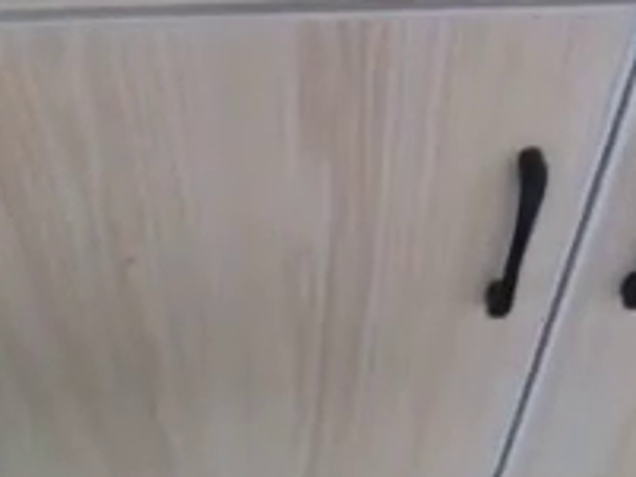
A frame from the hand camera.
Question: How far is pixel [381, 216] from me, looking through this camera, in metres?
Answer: Somewhere near 0.564 m.

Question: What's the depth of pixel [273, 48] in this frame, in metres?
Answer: The camera is 0.446 m from pixel [273, 48].

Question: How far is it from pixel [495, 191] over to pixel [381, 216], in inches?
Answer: Best guess: 2.4 in.

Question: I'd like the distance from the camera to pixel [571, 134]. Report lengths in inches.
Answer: Roughly 20.2 in.

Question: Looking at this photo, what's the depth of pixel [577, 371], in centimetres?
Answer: About 72.3 cm from the camera.

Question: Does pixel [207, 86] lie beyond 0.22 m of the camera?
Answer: yes

